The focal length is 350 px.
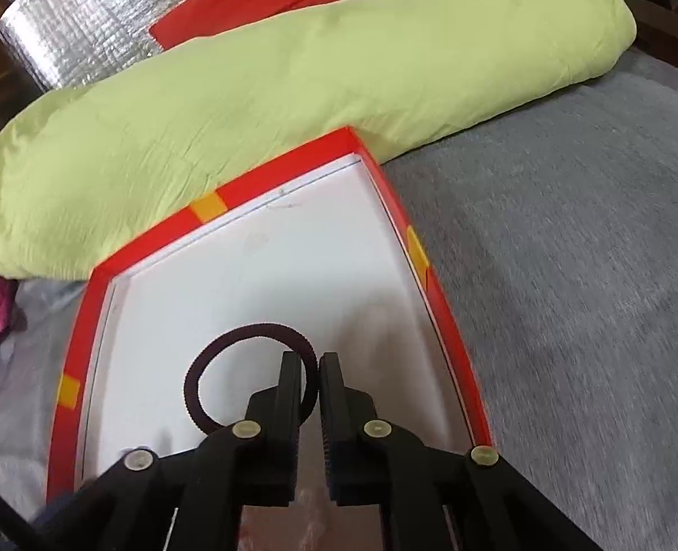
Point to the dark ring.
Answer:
[207, 370]

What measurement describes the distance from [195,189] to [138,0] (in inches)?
27.67

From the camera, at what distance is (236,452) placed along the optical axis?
0.230ft

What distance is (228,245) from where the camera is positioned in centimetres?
24.2

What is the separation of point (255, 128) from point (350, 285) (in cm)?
14.5

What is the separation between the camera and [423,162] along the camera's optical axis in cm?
22.9

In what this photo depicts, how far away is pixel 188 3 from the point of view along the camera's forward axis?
0.53m

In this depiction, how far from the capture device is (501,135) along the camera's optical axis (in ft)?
0.72

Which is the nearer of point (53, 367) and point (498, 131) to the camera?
point (498, 131)

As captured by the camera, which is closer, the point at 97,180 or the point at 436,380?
the point at 436,380

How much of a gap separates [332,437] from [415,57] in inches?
9.13

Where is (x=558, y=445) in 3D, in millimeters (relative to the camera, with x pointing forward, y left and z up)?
(103, -88, -66)

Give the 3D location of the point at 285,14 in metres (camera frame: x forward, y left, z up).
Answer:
(0.245, 0.042, 0.236)

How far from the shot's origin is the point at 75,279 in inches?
12.14

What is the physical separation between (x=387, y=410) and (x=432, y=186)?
0.464 ft

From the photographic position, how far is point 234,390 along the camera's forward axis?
167 mm

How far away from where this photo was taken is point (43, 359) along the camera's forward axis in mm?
289

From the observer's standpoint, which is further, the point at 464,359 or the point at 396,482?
the point at 464,359
